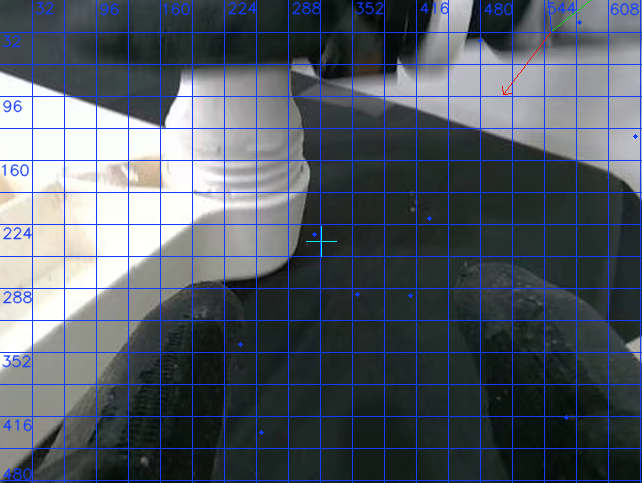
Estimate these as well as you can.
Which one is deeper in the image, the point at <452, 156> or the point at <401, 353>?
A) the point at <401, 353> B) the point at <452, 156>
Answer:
B)
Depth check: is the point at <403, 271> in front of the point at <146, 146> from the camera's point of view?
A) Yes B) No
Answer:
B)
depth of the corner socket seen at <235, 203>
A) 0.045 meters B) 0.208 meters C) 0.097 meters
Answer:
B)
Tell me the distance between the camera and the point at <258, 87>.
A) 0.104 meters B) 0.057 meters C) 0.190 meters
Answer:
C)
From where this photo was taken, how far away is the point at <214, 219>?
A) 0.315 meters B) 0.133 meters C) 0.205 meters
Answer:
C)
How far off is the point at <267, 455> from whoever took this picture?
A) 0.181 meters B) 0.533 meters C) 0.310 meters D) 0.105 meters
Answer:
A)
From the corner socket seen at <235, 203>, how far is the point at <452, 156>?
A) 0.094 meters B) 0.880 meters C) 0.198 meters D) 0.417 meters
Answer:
C)
